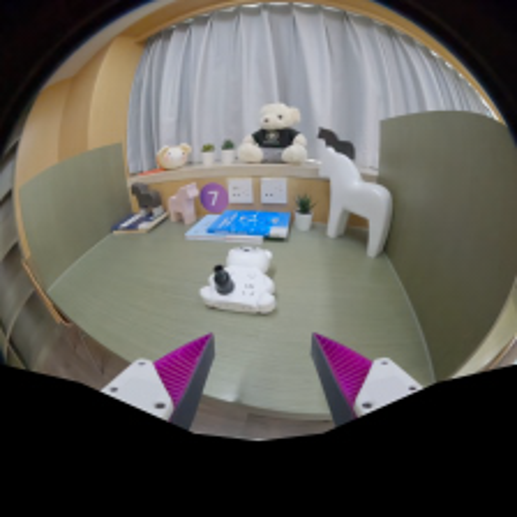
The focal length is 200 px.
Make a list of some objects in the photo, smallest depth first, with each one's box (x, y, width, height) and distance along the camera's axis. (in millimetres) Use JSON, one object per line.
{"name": "black cylindrical object", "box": [215, 265, 20, 30], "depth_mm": 319}
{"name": "white bear-shaped object", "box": [201, 247, 76, 67], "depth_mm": 349}
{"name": "white horse figurine", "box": [319, 145, 73, 111], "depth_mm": 468}
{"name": "small potted plant", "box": [295, 194, 21, 37], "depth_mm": 595}
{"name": "blue book", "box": [185, 215, 78, 30], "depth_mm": 604}
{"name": "blue book", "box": [208, 210, 83, 30], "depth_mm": 615}
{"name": "cream plush toy", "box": [238, 104, 69, 60], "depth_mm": 617}
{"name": "white wall socket", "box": [261, 178, 28, 25], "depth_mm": 637}
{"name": "white wall socket", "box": [228, 178, 26, 25], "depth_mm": 660}
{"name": "pink horse figurine", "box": [168, 182, 30, 42], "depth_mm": 672}
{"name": "black horse figurine", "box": [132, 182, 30, 33], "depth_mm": 682}
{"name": "blue book", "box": [111, 212, 57, 23], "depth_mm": 690}
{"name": "small potted plant", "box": [222, 138, 13, 26], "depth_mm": 691}
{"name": "purple round sign", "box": [201, 182, 27, 30], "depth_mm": 702}
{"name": "cream plush toy", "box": [157, 143, 35, 25], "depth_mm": 711}
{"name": "small potted plant", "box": [201, 143, 14, 23], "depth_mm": 741}

